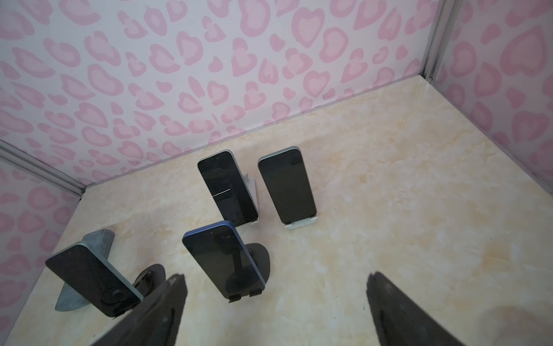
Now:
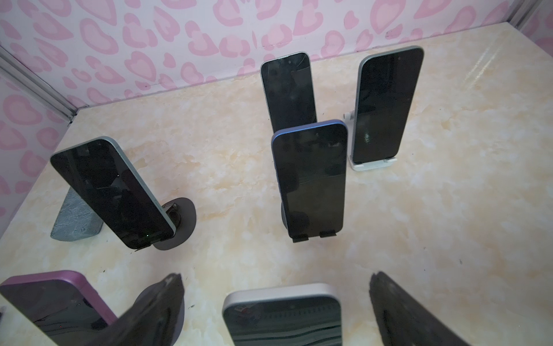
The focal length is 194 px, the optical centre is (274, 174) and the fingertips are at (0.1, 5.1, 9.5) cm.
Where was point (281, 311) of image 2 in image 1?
out of view
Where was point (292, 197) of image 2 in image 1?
[221, 268]
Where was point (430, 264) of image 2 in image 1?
[339, 312]
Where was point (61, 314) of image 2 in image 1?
out of view
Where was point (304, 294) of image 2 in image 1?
out of view
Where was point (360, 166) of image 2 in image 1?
[289, 226]
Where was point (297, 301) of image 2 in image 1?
out of view
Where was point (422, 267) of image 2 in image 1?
[333, 315]
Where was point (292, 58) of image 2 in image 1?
[218, 157]
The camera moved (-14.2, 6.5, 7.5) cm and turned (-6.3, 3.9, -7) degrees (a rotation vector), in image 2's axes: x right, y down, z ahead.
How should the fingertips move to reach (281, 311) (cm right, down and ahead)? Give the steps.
In image 1: out of view, so can't triangulate
Depth by eye ≈ 11.2 cm
Right of the camera ≈ 0.4 cm
Down from the camera ≈ 7.4 cm
From the fingertips = (right, down, depth) − fingertips = (0.4, 7.4, 11.2) − (0.1, 5.1, 9.5) = (0.3, 2.3, 1.7) cm
Would the fingertips close on that exact spot? no
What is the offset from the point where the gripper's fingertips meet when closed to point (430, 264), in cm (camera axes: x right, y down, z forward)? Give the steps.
In image 1: (339, 312)
Lens distortion: small
Without the rotation = (339, 312) rotated by (6.3, -3.9, 7) degrees = (306, 286)
Parallax in x = 306 − 430 = -124 px
Pixels from centre = 306 − 274 = 32 px
Depth = (focal length × move right − pixels from centre × move ahead) / parallax = (194 × (-14.2) − 32 × 7.5) / (-124) = (-2754.8 − 240) / (-124) = -2994.8 / (-124) = 24.2 cm
Right of the camera ≈ 19.5 cm
Down from the camera ≈ 10.5 cm
From the fingertips = (right, down, depth) − fingertips = (19.5, 10.5, 24.2) − (0.1, 5.1, 9.5) = (19.4, 5.4, 14.7) cm
Would the fingertips close on that exact spot? no
